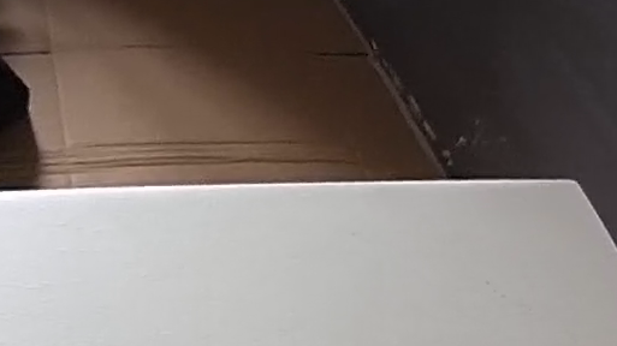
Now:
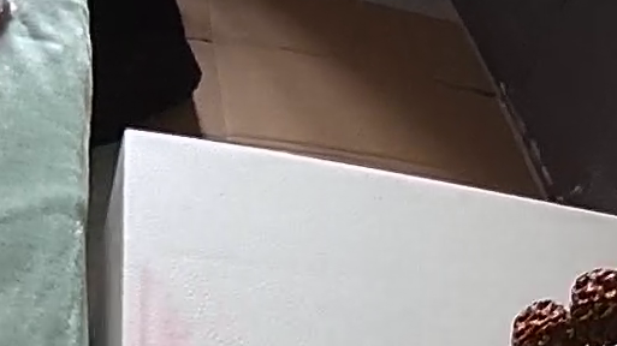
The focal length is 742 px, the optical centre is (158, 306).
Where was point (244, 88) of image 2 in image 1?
[84, 95]
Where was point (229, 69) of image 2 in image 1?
[68, 78]
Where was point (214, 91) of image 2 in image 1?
[52, 105]
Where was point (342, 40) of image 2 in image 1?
[192, 25]
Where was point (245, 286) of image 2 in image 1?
out of view
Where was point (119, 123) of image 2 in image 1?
out of view
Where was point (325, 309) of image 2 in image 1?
out of view
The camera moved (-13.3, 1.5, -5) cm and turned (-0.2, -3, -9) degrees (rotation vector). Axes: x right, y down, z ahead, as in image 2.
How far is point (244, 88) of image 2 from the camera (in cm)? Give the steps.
Same point in image 1: (84, 95)
Lens distortion: too large to triangulate
Estimated depth ≈ 109.5 cm
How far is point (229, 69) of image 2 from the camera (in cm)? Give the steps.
Same point in image 1: (68, 78)
Lens distortion: too large to triangulate
Estimated depth ≈ 111.7 cm
